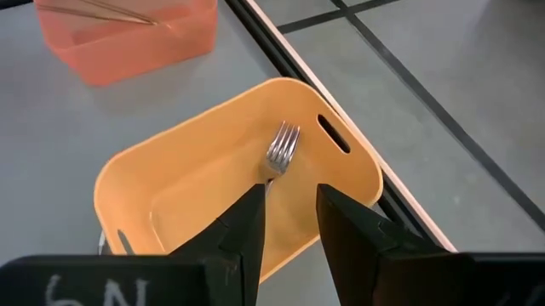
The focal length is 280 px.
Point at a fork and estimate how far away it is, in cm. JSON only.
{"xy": [281, 151], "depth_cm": 29.7}
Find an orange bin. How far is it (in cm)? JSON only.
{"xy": [112, 49], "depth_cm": 30.3}
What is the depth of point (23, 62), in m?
0.34
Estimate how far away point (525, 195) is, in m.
1.26
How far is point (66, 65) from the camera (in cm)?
34.6
